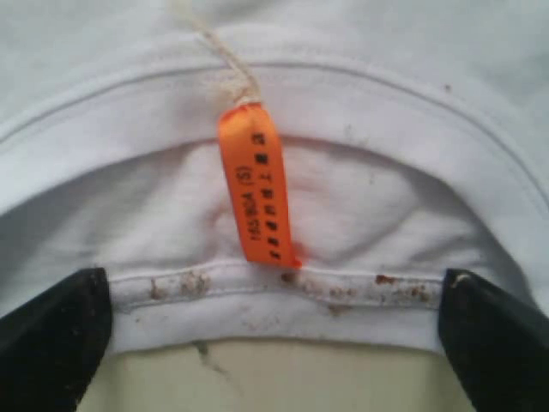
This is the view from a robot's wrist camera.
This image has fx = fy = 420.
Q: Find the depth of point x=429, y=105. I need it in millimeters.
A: 109 millimeters.
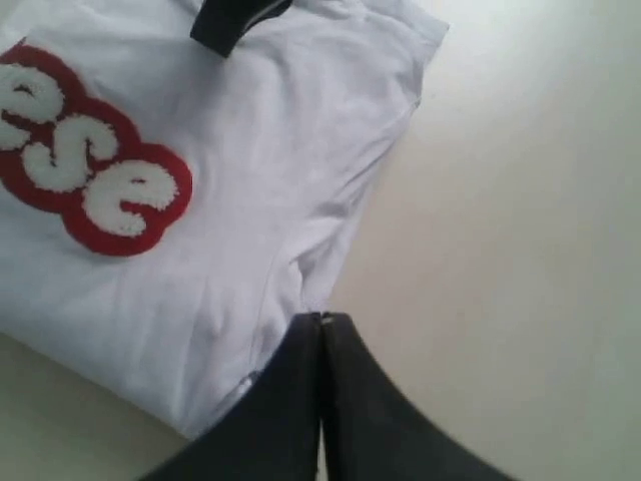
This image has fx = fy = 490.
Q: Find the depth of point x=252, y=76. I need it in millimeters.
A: 306 millimeters.
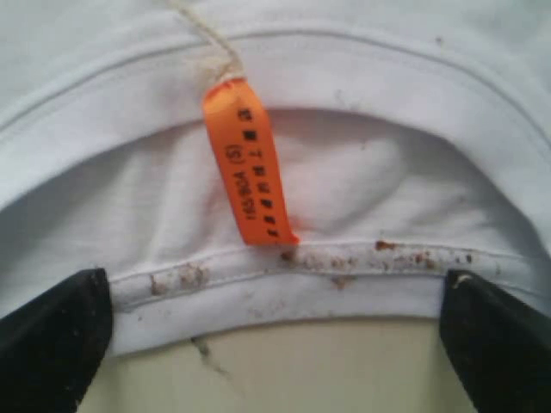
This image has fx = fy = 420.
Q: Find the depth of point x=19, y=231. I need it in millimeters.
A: 120 millimeters.
